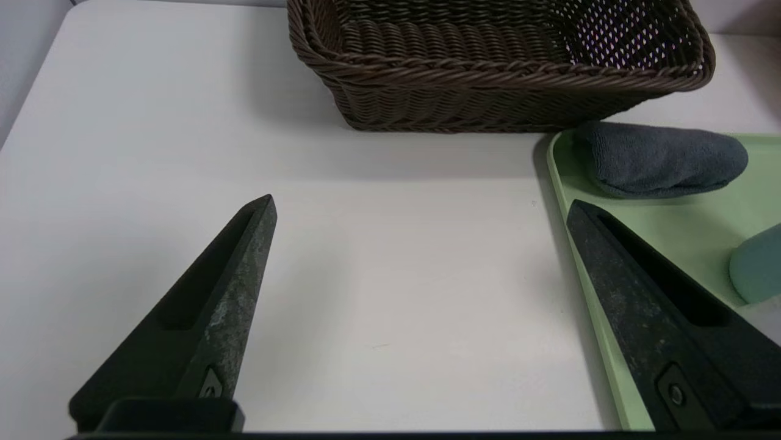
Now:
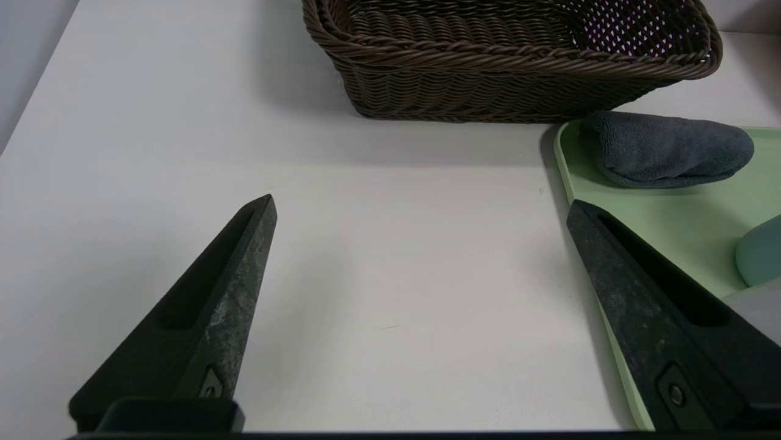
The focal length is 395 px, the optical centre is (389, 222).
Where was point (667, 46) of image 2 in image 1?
[660, 56]
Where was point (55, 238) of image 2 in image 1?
[44, 260]
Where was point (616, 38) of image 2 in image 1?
[610, 45]
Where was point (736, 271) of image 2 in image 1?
[731, 284]
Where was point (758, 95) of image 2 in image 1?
[753, 99]
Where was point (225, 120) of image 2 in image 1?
[215, 135]
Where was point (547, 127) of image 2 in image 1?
[540, 137]
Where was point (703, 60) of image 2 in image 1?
[695, 71]
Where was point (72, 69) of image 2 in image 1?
[60, 84]
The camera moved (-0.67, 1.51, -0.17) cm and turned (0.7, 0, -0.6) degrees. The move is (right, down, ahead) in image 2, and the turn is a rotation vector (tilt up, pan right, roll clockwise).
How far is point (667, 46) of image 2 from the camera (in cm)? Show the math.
Match in image 1: (660, 56)
Lens distortion: small
Without the rotation = (660, 56) rotated by (-0.7, 0, 0.6) degrees = (660, 64)
Shift in y = 64 - 46 = 18 px
Pixels from centre = 64 - 222 = -158 px
Depth = (focal length * move down - pixels from centre * move ahead) / shift = (395 * 1.51 - (-158) * (-0.17)) / 18 = (596.45 - 26.86) / 18 = 569.59 / 18 = 31.6 cm
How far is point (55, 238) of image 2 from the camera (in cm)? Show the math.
Match in image 1: (44, 260)
Lens distortion: small
Without the rotation = (44, 260) rotated by (-0.7, 0, 0.6) degrees = (43, 261)
Shift in y = 261 - 238 = 23 px
Pixels from centre = 261 - 222 = 39 px
Depth = (focal length * move down - pixels from centre * move ahead) / shift = (395 * 1.51 - 39 * (-0.17)) / 23 = (596.45 - (-6.63)) / 23 = 603.08 / 23 = 26.2 cm
